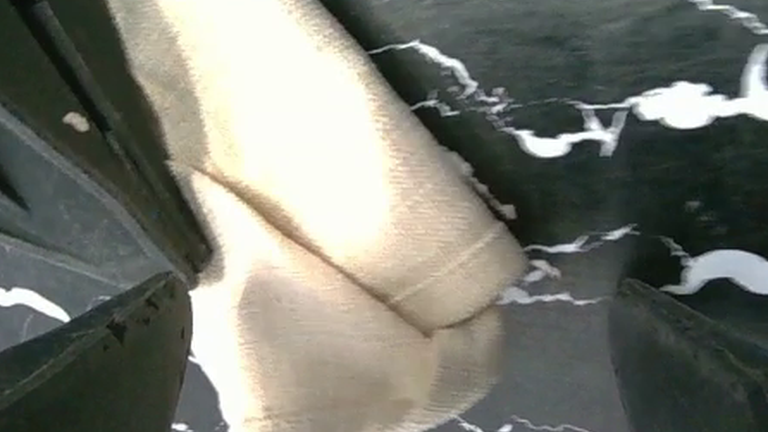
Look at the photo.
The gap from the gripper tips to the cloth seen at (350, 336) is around 0.014 m.
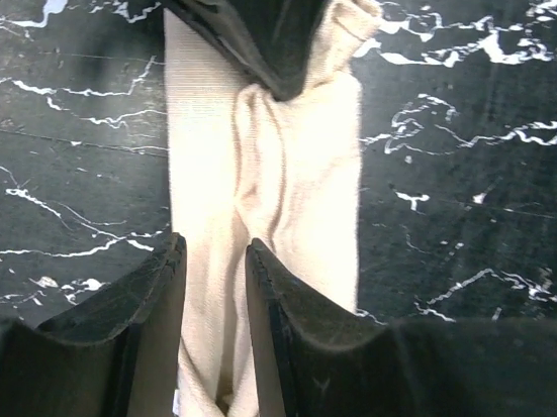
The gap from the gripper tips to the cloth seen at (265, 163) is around 0.056 m.
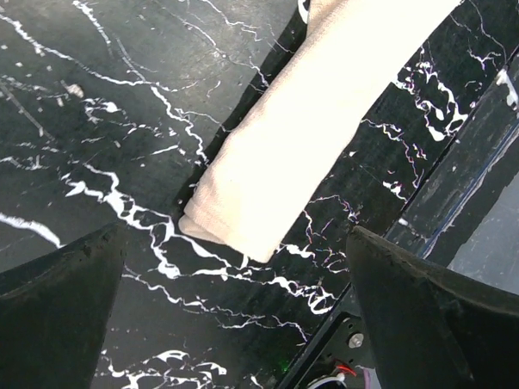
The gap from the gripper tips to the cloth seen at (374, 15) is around 0.168 m.
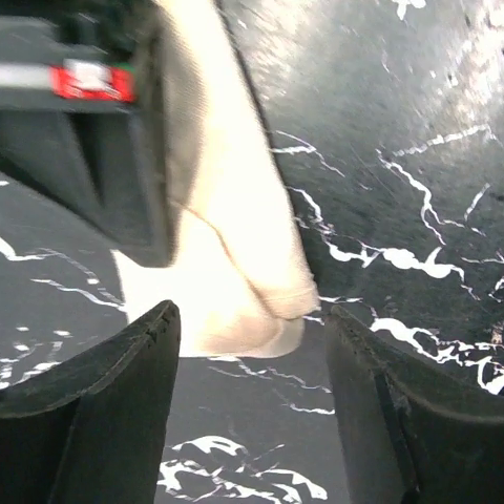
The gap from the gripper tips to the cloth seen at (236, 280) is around 0.044 m.
